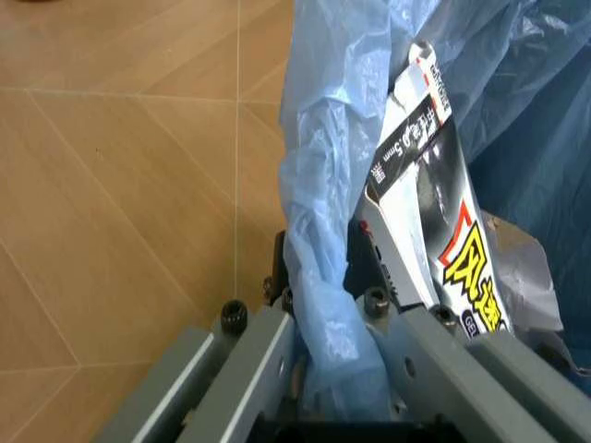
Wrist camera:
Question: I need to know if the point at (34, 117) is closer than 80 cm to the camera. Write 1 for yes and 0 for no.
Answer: 1

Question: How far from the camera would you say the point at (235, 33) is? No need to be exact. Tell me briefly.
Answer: Roughly 73 cm from the viewpoint.

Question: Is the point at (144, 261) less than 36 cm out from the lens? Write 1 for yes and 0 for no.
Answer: 0

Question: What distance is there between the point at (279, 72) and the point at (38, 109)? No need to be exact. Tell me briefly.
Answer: They're about 48 cm apart.

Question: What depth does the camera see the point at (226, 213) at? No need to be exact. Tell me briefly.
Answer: The point at (226, 213) sits about 53 cm away.

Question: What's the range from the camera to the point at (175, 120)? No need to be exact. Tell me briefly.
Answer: Its depth is about 60 cm.

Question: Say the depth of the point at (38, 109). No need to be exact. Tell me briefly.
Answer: The point at (38, 109) sits about 56 cm away.

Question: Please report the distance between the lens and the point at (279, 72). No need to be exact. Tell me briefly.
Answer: It's 69 cm away.

